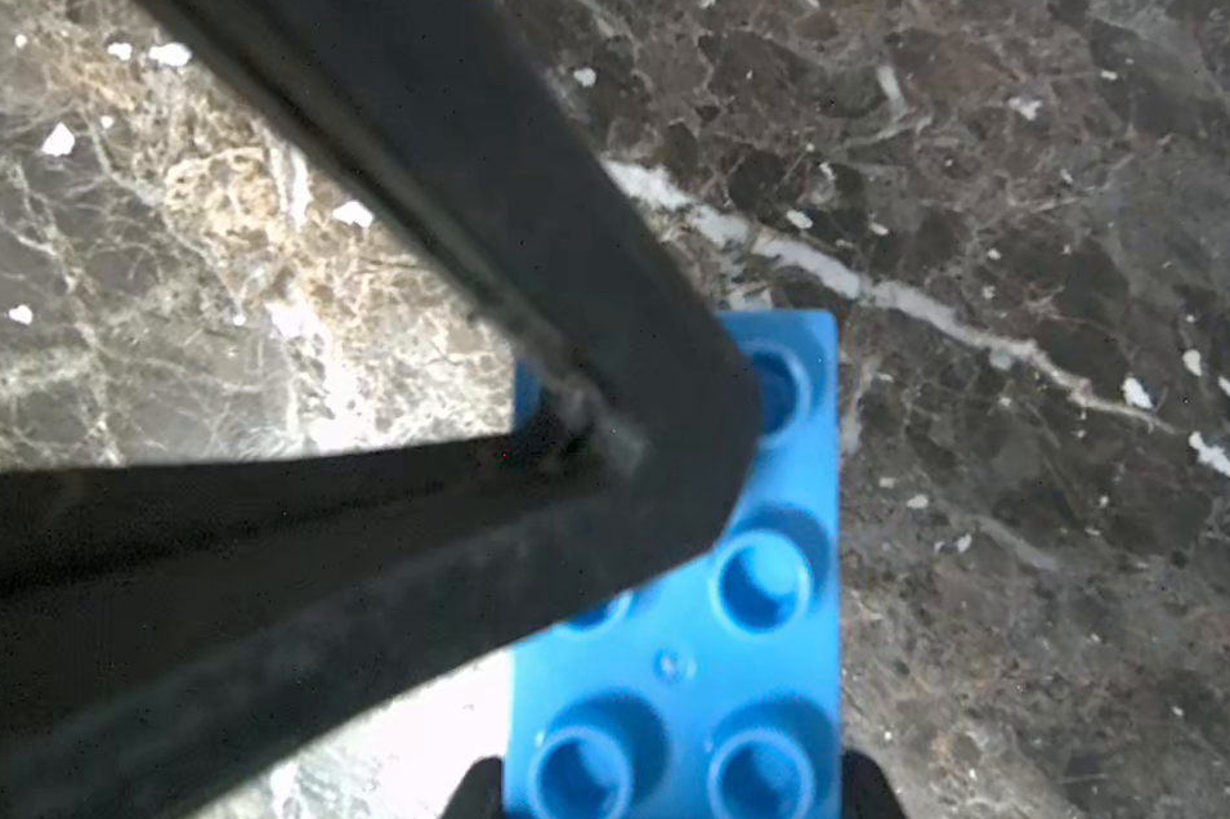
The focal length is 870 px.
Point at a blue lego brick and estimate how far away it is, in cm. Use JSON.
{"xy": [675, 734], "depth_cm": 7.7}
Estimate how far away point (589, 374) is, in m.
0.06
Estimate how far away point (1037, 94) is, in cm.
18.5
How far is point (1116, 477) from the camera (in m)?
0.18
